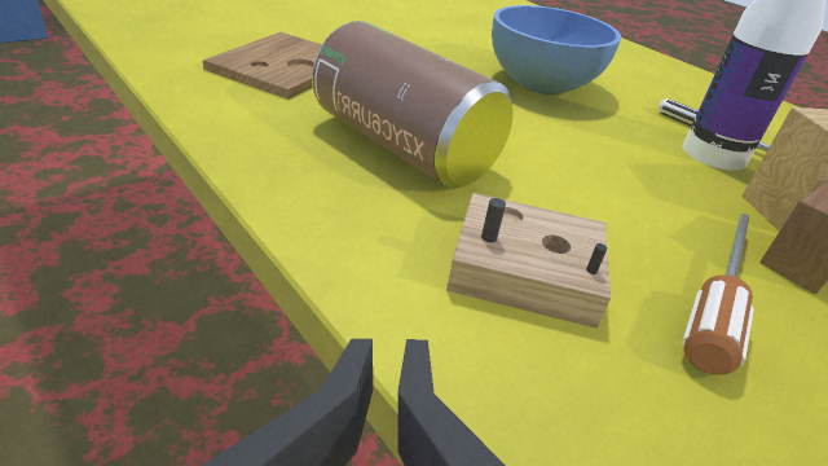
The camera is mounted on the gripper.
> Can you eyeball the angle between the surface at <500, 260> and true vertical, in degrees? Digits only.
90
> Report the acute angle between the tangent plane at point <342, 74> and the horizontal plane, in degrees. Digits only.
67
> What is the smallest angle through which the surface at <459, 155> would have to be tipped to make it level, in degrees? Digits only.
90
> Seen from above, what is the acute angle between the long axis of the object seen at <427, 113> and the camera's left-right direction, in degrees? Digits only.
46
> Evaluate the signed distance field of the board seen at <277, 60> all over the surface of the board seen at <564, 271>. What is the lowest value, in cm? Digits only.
18
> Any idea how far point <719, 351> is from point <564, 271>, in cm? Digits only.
7
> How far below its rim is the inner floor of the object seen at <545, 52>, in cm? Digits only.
5
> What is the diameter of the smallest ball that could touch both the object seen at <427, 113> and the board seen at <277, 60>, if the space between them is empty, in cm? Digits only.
4
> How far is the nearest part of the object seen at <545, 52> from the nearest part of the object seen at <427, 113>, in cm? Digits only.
10
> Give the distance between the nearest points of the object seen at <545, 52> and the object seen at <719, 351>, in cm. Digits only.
17
